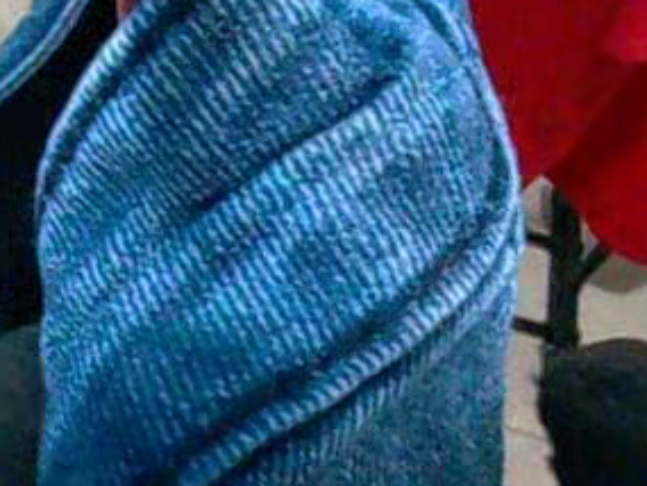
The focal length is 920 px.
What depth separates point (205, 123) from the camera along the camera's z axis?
71mm

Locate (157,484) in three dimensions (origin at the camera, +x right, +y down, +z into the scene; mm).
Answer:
(-12, 18, 67)

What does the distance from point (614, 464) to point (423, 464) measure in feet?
0.054

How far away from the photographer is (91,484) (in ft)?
0.227

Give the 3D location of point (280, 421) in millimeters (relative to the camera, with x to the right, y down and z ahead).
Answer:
(-3, 13, 68)

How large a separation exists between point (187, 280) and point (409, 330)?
0.062 ft

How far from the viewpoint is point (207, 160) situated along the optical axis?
0.071 metres

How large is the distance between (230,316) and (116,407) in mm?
11

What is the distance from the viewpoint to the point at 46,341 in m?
0.078

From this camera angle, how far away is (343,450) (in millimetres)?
71

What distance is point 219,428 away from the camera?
6.8 cm

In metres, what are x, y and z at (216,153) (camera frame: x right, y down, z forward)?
(-0.008, -0.007, 0.071)

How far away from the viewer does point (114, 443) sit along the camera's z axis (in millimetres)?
69

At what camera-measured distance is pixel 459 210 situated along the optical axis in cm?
8.3

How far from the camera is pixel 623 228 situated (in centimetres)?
88.6
